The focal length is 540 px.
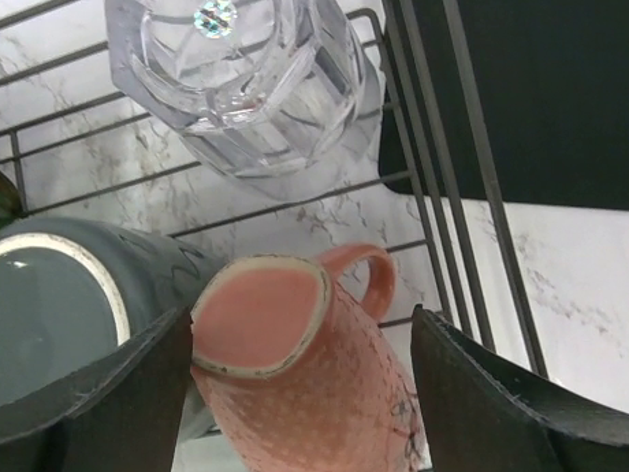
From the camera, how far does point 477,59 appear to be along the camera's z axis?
0.248 m

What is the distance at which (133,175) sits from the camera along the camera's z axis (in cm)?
27.8

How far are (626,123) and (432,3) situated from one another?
0.337 feet

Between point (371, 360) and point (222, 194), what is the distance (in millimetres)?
137

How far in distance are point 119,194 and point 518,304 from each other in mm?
203

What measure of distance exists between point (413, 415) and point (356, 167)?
11.9 cm

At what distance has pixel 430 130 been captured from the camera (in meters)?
0.248

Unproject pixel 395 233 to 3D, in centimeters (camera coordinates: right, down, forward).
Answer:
(3.7, -0.1, 24.7)

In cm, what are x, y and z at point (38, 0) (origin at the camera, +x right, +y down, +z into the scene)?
(-15.7, -13.4, 30.3)

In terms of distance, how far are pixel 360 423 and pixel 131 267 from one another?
0.082 m

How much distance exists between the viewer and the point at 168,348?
124 millimetres

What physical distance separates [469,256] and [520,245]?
0.87 inches

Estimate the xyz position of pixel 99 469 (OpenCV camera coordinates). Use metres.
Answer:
(-0.034, 0.037, 0.082)

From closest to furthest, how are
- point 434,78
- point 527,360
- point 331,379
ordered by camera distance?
point 331,379 → point 527,360 → point 434,78

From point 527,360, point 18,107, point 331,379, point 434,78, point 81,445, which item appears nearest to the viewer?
point 81,445

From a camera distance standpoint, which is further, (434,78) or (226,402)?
(434,78)

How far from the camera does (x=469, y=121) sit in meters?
0.245

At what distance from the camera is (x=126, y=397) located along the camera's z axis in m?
0.095

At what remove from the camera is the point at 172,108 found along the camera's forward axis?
6.10 inches

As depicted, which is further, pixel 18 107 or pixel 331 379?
pixel 18 107

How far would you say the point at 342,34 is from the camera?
166 millimetres

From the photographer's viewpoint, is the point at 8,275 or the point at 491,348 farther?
the point at 491,348

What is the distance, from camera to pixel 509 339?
0.762ft
